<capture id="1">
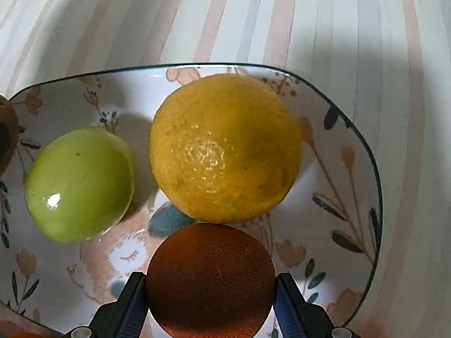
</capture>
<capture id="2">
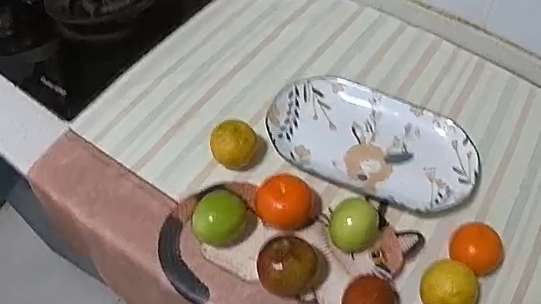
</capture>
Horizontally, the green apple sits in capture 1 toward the left.
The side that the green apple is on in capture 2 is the right.
